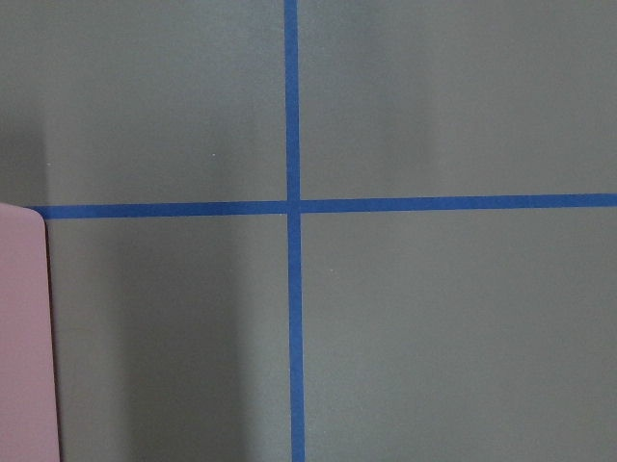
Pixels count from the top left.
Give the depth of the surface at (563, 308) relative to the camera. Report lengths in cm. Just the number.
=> 34.4
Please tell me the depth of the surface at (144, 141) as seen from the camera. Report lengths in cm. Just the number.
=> 33.9
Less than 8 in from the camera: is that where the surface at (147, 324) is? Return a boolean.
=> false
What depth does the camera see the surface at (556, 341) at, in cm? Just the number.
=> 34.4
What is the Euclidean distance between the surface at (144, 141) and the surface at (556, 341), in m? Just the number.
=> 0.352
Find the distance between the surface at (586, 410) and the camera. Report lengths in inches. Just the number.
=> 13.6
